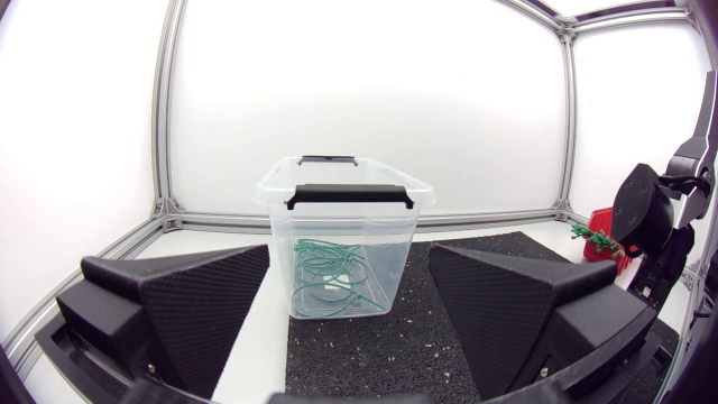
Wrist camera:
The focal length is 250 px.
Query: Depth estimate for point <405, 176>, please.
Result: 0.335 m.
Query: What's the distance from my viewpoint to point <531, 187>?
Result: 0.728 m.
Query: How far is the bin at <349, 202> from point <531, 187>?
Result: 0.809 m.
Query: Quick one: depth of point <467, 165>?
Result: 0.672 m.
Query: Is point <523, 149> or the bin at <349, 202> the nearer one?
Result: The bin at <349, 202>.
